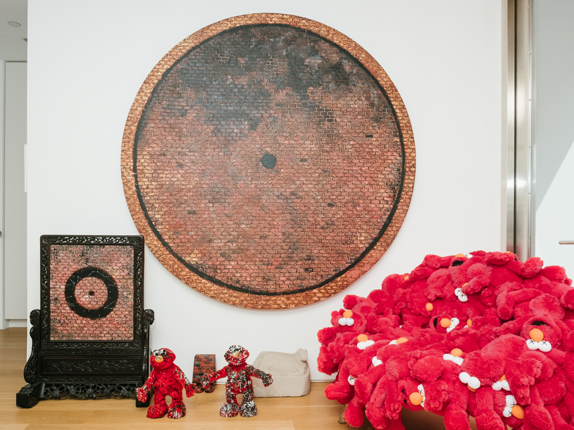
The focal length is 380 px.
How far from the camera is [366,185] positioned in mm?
2026

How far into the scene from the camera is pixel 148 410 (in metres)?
1.69

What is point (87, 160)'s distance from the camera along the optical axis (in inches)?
79.2

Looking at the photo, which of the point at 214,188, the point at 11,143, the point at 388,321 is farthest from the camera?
the point at 11,143

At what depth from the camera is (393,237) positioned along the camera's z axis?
2031mm

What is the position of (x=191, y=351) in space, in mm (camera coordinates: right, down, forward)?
(-512, 737, 2030)

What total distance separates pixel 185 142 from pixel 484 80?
5.56 ft

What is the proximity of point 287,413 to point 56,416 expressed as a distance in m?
1.03

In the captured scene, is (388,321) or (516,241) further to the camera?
(516,241)

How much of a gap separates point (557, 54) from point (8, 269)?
13.1 ft

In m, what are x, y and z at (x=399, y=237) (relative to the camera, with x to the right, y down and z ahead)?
(0.63, 0.12, 2.09)

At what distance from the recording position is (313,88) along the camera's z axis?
79.8 inches

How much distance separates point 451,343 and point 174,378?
1.20 meters

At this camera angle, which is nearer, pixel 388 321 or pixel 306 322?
pixel 388 321

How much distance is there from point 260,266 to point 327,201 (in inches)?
19.7

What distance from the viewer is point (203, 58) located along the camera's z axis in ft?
6.57

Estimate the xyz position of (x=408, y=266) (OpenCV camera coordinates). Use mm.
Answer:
(674, 289, 2088)

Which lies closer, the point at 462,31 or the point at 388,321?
the point at 388,321

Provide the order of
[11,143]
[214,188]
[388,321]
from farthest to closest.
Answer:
[11,143], [214,188], [388,321]

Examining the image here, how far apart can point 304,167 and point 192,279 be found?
838 mm

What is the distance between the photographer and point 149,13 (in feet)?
6.66

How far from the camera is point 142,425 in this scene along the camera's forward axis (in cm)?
162

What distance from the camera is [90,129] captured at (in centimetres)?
201
